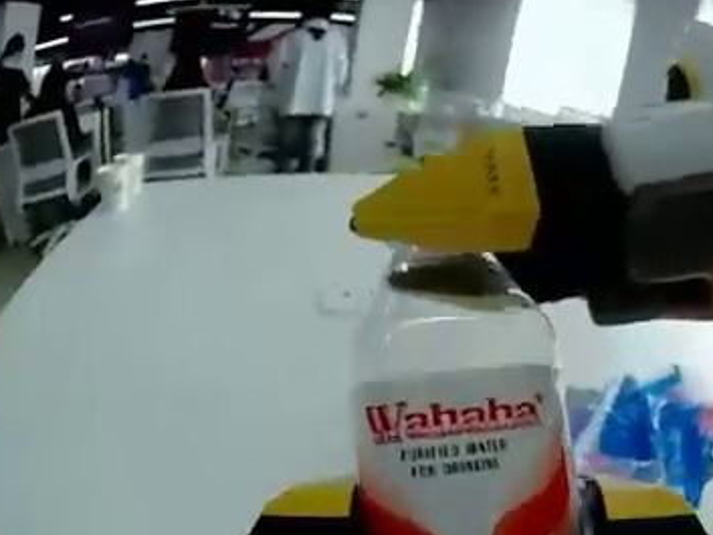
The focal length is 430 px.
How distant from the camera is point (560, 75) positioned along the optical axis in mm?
3243

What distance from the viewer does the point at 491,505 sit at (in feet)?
0.249

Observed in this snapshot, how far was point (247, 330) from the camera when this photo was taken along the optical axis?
415mm

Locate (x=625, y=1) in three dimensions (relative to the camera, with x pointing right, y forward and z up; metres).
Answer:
(1.899, 2.384, 2.172)

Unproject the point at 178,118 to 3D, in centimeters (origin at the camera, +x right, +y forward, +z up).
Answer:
(-107.6, 225.0, 85.7)

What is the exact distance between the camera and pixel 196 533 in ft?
0.705

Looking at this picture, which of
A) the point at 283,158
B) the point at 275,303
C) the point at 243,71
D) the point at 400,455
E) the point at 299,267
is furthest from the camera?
the point at 243,71

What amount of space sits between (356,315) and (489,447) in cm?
36.5

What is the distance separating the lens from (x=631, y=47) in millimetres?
2329

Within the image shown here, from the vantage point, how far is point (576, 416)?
0.287 m

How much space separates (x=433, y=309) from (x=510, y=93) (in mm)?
4546

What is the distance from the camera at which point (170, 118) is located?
224.4cm

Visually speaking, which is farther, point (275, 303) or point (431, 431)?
point (275, 303)

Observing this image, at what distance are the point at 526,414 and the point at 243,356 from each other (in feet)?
1.086

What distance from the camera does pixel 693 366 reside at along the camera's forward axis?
0.359 meters

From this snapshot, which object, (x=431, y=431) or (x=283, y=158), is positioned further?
(x=283, y=158)

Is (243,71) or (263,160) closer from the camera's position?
(263,160)

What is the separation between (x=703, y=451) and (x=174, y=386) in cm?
42.9

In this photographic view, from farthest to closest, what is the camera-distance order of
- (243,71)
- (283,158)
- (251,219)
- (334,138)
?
(243,71) → (334,138) → (283,158) → (251,219)

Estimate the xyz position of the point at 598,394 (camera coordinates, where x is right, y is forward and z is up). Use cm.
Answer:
(20.2, 30.9, -10.8)

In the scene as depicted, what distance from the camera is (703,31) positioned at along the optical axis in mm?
107

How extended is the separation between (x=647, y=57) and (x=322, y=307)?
3049 mm

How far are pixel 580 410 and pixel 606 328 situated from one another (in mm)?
183
